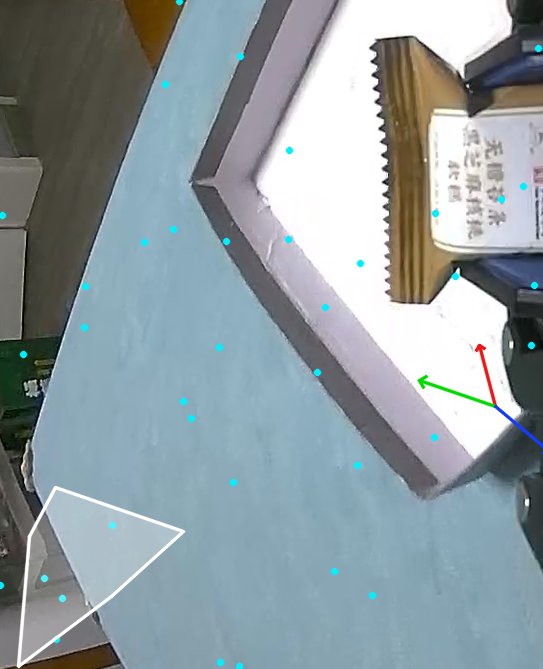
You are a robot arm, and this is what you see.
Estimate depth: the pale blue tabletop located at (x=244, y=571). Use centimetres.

41.0cm

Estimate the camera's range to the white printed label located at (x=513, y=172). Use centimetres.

12.6cm

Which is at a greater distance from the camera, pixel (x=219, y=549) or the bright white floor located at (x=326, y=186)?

pixel (x=219, y=549)

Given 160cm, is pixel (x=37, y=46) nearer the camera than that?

nope

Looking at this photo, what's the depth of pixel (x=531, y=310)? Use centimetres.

10.7cm

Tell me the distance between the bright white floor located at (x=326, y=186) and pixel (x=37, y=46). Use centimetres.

242.8cm

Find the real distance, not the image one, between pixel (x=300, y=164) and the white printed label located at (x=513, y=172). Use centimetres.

20.6cm

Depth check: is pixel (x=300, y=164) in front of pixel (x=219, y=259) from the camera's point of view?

yep

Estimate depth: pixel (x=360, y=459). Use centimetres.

32.5cm

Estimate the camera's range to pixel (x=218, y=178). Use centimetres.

33.8cm

